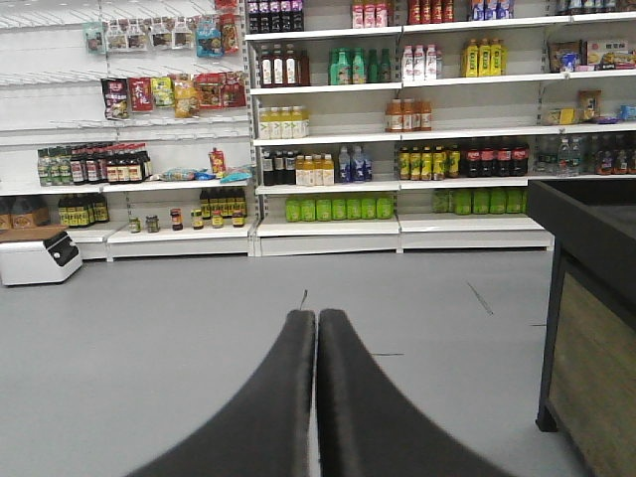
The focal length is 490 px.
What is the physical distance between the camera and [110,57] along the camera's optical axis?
3.16 meters

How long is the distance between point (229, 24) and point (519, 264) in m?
2.24

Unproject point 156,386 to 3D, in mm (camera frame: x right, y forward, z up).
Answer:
(-565, 1770, -582)

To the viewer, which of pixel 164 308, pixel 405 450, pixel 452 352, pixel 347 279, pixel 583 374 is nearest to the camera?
pixel 405 450

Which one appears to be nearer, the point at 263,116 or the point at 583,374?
the point at 583,374

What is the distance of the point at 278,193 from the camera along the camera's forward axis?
303.4cm

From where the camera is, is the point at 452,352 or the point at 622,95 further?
the point at 622,95

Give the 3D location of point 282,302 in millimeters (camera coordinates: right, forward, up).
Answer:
(-158, 2395, -387)

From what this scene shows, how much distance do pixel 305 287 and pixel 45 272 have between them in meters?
1.46

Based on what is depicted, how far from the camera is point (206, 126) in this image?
3243 mm

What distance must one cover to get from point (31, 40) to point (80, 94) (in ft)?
1.38

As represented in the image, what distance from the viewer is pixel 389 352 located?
1.92 meters

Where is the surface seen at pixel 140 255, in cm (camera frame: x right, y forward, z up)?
(-108.6, 307.9, -20.3)

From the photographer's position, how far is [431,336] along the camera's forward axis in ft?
6.62

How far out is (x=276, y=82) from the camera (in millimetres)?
2869

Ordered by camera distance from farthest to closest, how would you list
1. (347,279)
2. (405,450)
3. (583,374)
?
(347,279) > (583,374) > (405,450)

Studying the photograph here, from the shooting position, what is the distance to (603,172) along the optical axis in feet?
9.53

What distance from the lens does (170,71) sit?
3.18 metres

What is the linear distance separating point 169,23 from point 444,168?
192.1cm

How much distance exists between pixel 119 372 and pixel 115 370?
0.090 feet

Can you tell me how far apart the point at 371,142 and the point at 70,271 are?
198.5cm

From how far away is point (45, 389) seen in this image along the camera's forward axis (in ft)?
5.87

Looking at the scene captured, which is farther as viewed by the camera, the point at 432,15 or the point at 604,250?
the point at 432,15
